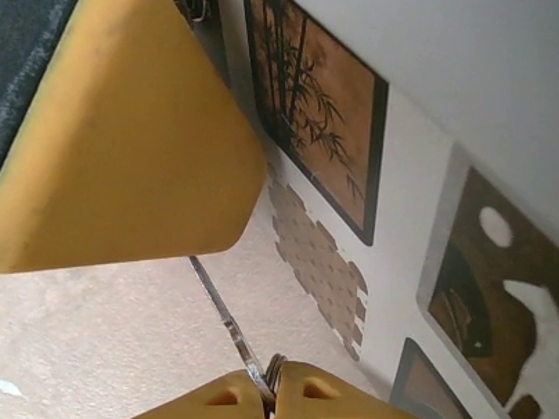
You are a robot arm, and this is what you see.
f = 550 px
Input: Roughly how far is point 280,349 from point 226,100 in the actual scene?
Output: 10.5 cm.
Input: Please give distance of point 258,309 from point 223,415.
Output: 9.2 cm.
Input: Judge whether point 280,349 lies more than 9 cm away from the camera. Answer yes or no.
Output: Yes.
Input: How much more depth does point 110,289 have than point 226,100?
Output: 10.5 cm.
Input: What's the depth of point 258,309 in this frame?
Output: 16.7 cm.
